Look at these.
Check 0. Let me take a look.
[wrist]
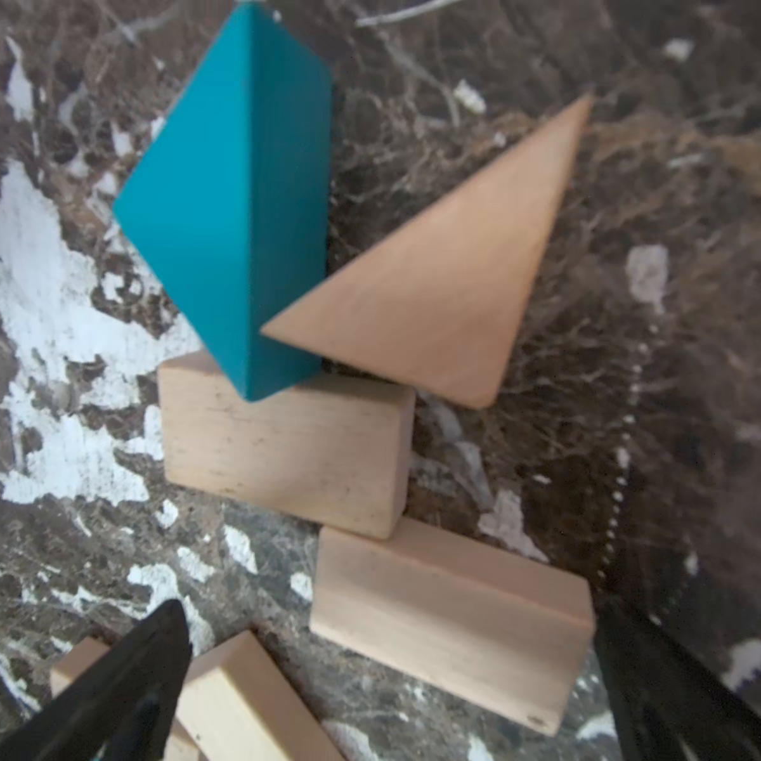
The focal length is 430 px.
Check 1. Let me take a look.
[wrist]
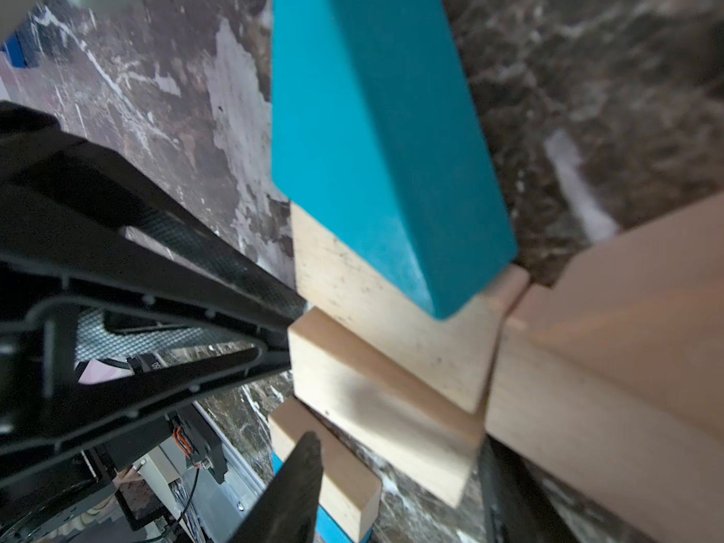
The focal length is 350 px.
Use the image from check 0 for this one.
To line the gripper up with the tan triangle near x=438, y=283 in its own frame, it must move 7.2 centimeters up.
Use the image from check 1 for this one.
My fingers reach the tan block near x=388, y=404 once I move 0.3 centimeters left, 1.6 centimeters up and 0.1 centimeters forward.
